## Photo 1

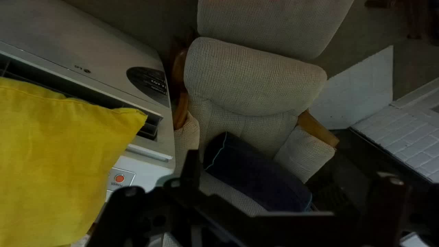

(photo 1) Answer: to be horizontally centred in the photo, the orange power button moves right.
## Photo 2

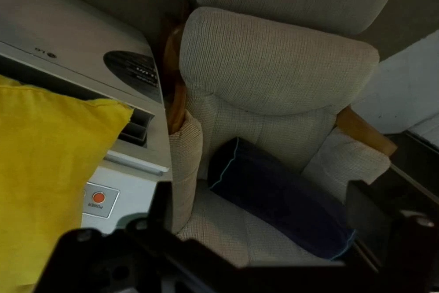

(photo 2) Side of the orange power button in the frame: left.
